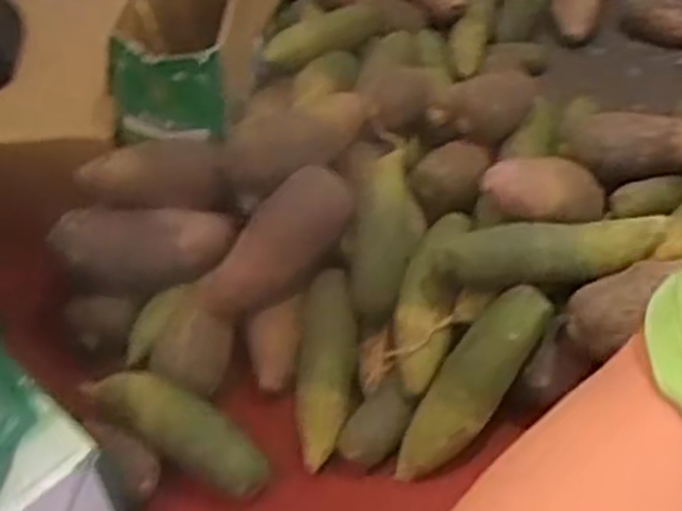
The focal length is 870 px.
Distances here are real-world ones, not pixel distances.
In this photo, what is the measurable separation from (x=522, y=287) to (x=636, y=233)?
0.116 meters

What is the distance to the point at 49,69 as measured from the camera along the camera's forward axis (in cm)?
124.5

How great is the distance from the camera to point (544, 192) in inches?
32.50

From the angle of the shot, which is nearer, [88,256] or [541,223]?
[541,223]

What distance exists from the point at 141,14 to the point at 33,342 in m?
0.406

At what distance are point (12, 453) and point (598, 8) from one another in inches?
40.48

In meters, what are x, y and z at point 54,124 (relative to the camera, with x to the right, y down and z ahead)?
(-0.423, -0.194, 1.290)

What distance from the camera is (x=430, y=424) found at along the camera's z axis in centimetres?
78.2

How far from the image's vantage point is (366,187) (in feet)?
2.993

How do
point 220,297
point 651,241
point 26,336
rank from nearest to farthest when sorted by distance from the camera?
point 651,241 → point 220,297 → point 26,336

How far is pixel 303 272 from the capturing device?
2.964 ft

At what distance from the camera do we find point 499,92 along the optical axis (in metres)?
0.941

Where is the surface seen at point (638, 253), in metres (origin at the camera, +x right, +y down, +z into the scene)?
(0.270, -0.002, 0.788)

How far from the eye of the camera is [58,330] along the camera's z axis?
3.362 feet

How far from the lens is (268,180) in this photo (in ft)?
3.018

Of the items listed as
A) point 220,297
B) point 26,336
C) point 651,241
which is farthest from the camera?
point 26,336

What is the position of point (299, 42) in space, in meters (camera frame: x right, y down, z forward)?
(-0.053, -0.273, 1.116)

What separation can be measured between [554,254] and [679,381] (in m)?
0.544

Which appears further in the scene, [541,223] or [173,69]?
[173,69]

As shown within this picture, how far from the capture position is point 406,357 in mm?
800

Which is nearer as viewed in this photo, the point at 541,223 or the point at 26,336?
the point at 541,223

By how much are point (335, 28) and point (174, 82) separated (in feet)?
1.069

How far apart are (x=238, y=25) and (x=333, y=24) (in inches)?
5.38
